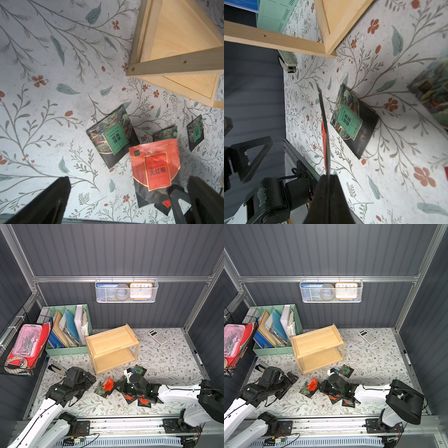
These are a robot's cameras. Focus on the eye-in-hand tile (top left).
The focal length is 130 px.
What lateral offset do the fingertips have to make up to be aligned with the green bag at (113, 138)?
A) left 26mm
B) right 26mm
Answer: A)
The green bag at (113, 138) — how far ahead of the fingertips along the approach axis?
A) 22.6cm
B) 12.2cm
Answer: B)
